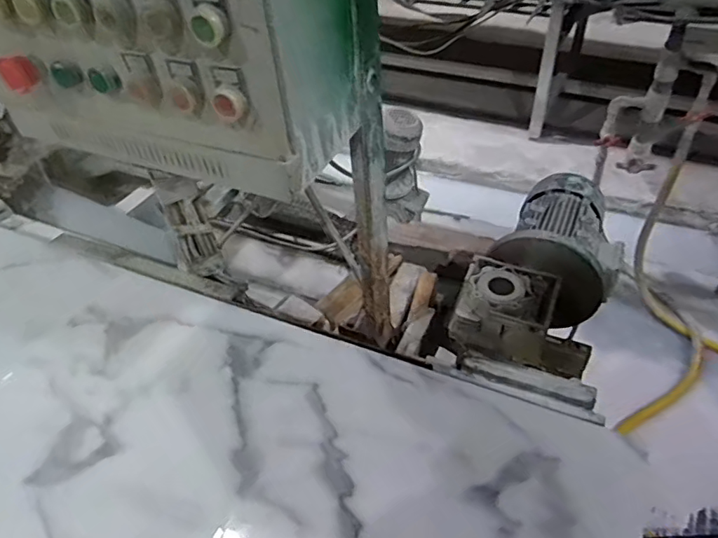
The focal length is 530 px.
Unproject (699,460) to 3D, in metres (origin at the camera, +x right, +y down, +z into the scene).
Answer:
(0.944, 0.532, 1.470)

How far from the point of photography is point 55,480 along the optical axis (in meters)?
0.70

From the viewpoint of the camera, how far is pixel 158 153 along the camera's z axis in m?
0.57

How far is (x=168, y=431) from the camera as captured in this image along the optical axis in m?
0.74

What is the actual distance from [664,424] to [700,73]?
1.00 meters

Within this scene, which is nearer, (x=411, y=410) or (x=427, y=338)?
(x=411, y=410)

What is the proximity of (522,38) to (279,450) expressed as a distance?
2343 millimetres

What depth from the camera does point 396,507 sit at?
25.69 inches

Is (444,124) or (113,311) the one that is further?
(444,124)

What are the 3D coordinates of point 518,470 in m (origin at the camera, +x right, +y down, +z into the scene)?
(0.202, 0.255, 0.672)

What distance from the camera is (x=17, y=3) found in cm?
47.9

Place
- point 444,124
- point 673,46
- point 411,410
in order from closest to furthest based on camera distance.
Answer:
point 411,410, point 673,46, point 444,124

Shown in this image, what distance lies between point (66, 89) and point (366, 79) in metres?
0.32

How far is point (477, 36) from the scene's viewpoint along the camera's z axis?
2.58 meters

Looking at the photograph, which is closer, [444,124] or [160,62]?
[160,62]

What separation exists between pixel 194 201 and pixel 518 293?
57.1cm

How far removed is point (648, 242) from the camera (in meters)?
1.91

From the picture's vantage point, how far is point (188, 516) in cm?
65.9

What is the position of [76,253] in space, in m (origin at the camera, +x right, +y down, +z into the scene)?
(-0.554, -0.031, 1.037)

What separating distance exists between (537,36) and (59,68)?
2.31 m

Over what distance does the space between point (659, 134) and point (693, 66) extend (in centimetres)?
25.7

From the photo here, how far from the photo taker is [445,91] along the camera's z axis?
2.79 m

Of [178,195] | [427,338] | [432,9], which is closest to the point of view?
[178,195]
